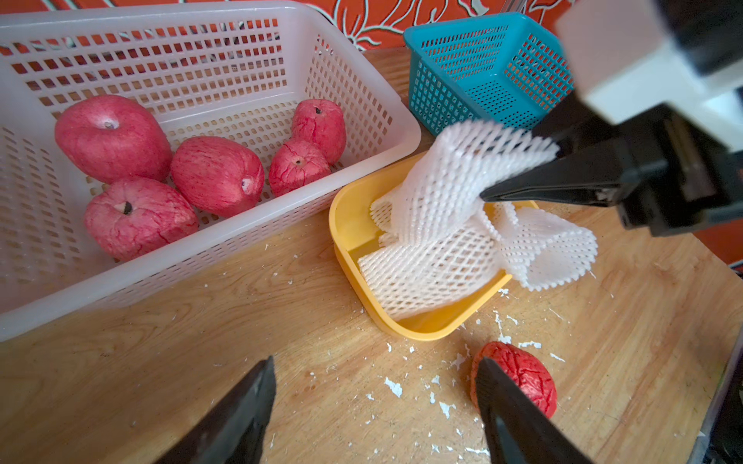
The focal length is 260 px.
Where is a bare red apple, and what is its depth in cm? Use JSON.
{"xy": [218, 169], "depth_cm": 23.2}
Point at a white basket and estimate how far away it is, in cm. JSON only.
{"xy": [220, 66], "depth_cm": 32.0}
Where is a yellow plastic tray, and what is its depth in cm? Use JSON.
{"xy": [354, 231], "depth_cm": 30.2}
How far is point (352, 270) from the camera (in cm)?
23.0
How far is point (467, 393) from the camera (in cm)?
26.1
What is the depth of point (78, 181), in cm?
26.3
